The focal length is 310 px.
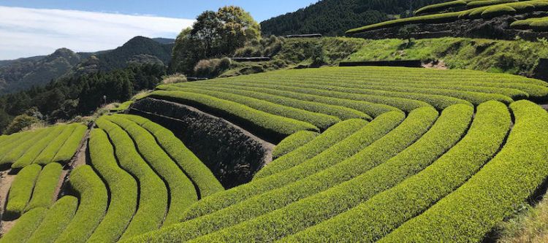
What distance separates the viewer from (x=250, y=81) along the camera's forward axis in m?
35.7

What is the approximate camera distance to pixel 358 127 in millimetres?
15953

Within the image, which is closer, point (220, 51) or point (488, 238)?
point (488, 238)

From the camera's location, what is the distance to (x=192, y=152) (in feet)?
69.8

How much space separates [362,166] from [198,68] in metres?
52.1

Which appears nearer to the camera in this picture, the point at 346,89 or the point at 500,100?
the point at 500,100

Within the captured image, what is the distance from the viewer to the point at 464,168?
9656 mm

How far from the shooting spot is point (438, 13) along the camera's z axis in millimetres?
47719

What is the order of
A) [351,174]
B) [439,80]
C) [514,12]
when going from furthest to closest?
[514,12]
[439,80]
[351,174]

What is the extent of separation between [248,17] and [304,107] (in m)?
54.3

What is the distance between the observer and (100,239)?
45.1 ft

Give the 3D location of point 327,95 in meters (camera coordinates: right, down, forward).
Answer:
(4.09, -1.95, 23.78)

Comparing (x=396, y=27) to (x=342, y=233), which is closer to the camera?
(x=342, y=233)

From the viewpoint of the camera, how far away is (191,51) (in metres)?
70.4

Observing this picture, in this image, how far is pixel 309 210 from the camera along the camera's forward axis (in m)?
8.71

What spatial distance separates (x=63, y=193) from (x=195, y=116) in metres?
10.2

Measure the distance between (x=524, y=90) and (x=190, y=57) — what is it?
2522 inches

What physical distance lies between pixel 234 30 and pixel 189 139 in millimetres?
47263

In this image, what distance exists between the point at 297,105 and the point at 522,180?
14499 mm

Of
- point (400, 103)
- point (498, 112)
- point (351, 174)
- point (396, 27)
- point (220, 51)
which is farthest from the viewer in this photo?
point (220, 51)

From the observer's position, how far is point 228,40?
67062 mm

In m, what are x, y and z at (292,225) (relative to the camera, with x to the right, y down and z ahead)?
(0.49, 2.75, 8.26)

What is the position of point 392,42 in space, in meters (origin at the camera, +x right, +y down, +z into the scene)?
(15.96, -10.67, 42.19)
